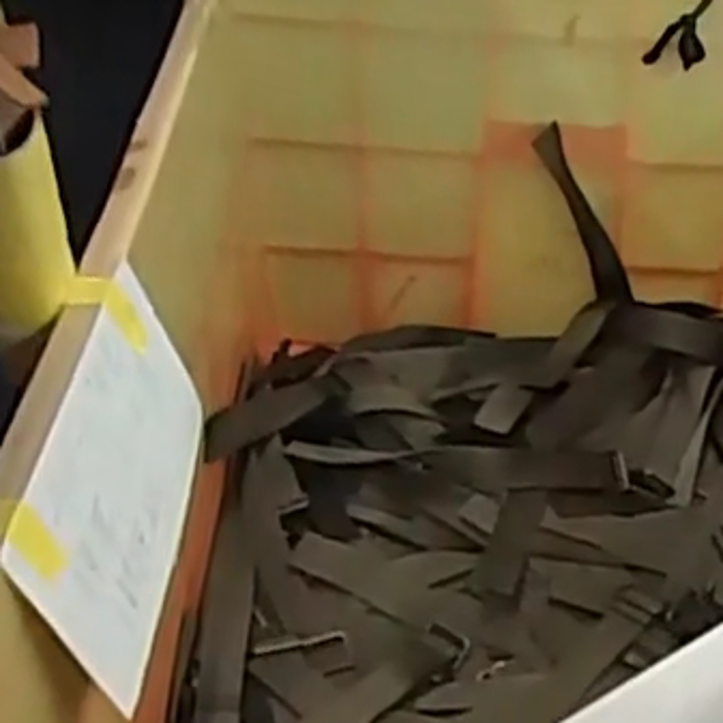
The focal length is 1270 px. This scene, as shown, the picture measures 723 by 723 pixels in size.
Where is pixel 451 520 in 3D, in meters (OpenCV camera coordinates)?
(0.080, 0.140, 1.115)

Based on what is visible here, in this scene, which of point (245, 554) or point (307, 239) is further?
point (307, 239)

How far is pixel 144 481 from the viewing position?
31.54 inches

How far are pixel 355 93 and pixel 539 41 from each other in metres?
0.178

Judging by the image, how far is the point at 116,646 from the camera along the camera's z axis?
28.88 inches

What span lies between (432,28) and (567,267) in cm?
30.0

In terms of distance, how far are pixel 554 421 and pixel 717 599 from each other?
0.726 ft

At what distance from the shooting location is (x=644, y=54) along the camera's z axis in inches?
43.50

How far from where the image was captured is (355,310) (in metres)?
1.366

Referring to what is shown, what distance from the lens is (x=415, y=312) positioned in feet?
4.461

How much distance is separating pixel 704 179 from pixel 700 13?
0.182m

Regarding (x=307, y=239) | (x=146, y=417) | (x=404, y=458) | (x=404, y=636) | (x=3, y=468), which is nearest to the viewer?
(x=3, y=468)

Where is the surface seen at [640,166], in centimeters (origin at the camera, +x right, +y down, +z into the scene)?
(26.8, -18.8, 119.7)

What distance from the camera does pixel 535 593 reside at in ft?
3.462

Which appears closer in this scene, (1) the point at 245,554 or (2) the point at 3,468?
(2) the point at 3,468

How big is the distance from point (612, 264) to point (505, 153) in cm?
17.5

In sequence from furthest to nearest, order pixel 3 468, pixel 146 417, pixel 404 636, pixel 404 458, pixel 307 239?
pixel 307 239, pixel 404 458, pixel 404 636, pixel 146 417, pixel 3 468

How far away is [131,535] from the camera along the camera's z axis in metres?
0.776

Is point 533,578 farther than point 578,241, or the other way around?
point 578,241

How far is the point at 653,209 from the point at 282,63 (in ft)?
1.251

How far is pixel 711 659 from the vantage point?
0.347 meters

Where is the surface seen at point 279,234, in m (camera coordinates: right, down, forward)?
(-0.079, -0.127, 1.295)

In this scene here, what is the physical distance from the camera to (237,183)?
1250mm
